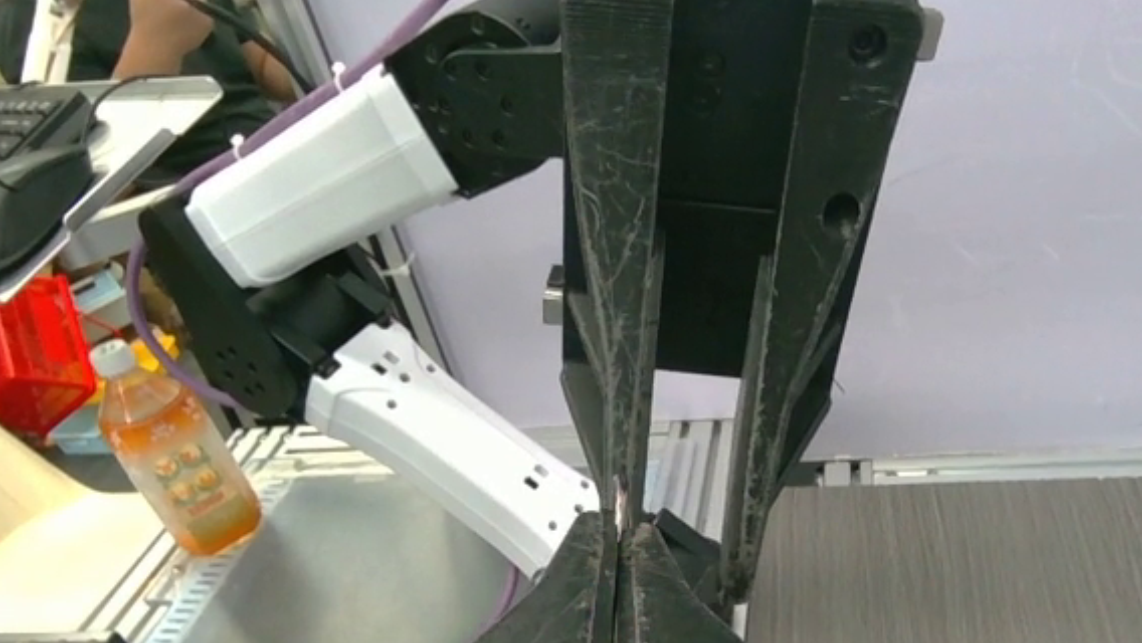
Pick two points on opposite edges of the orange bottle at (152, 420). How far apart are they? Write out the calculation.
Real size ≈ 20.1 cm
Endpoints: (103, 344), (232, 543)
Size in the image = √((232 - 103)² + (543 - 344)²) = 237 px
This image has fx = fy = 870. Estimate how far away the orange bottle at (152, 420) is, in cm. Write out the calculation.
Depth = focal length · real size / size in the image = 870 · 20.1 / 237 = 73.8 cm
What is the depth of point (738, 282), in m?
0.211
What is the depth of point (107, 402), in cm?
71.2
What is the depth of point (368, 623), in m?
0.686
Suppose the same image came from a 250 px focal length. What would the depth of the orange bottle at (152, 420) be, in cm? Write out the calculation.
Depth = focal length · real size / size in the image = 250 · 20.1 / 237 = 21.2 cm
